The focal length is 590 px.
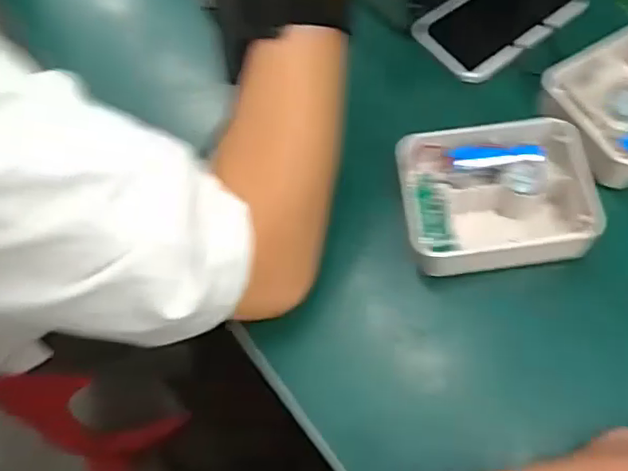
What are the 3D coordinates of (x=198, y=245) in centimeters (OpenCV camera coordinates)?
(-5.7, 0.4, 33.2)

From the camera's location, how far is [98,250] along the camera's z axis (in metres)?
0.320

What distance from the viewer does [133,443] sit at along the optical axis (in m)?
0.991

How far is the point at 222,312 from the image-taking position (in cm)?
35.9

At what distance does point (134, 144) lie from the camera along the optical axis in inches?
12.26

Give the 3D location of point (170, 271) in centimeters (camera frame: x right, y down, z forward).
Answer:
(-7.1, 1.7, 33.0)

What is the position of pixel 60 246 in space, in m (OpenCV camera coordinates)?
(-0.118, 0.004, 0.316)

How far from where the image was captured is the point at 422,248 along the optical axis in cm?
38.6

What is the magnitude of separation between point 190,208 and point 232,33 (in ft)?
0.441

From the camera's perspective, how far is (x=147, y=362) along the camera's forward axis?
3.452ft

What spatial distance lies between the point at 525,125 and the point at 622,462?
23.8 cm

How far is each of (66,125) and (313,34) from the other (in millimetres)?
140

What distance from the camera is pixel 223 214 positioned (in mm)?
335

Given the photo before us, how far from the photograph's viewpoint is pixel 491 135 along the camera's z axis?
420 millimetres

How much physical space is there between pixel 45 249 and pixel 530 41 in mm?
390

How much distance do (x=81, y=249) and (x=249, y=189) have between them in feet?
0.286

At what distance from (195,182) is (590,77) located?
323mm

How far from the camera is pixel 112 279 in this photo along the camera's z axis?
32.9cm
